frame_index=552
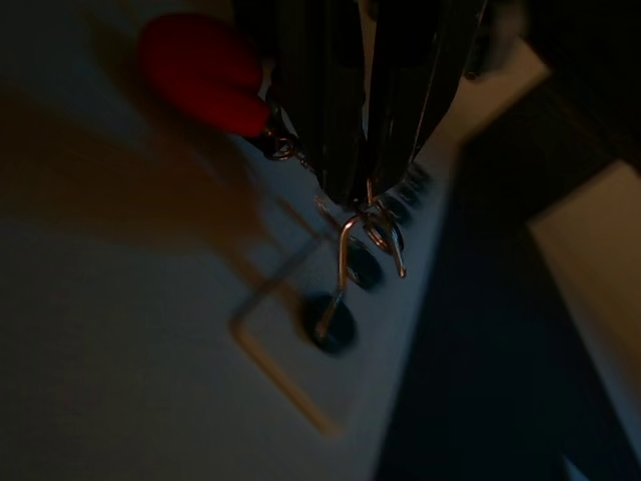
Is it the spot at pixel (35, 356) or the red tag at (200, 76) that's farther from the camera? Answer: the red tag at (200, 76)
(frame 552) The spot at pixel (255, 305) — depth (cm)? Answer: 9.9 centimetres
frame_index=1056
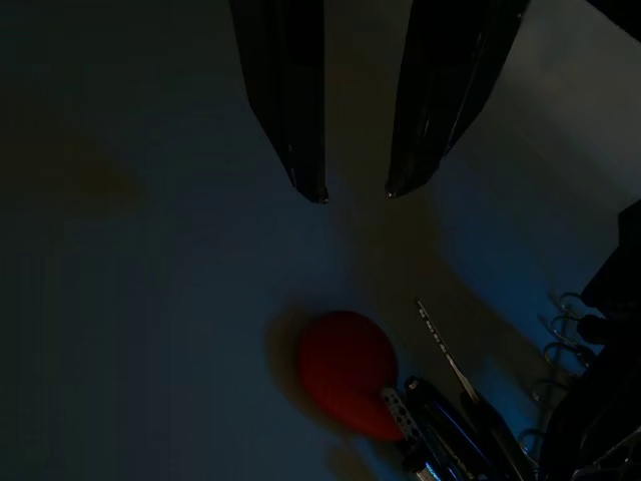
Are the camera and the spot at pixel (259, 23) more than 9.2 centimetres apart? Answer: nope
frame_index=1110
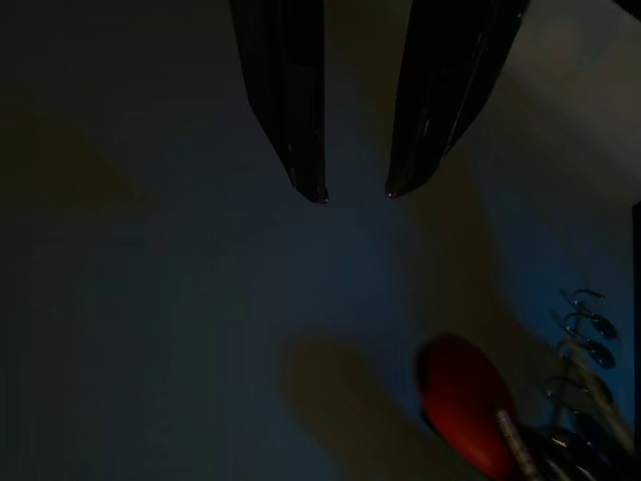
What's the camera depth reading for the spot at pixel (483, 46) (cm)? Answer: 6.6 centimetres
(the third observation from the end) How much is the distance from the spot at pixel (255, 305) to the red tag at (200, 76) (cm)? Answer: 5.4 centimetres
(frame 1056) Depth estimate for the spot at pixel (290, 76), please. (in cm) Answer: 6.8 centimetres
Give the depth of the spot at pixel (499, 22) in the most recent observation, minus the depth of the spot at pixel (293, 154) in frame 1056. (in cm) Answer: -2.1 centimetres
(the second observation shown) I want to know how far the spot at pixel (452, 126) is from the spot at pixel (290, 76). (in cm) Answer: 3.4 centimetres
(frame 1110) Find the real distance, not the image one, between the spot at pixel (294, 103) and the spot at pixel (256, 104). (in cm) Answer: 1.2 centimetres
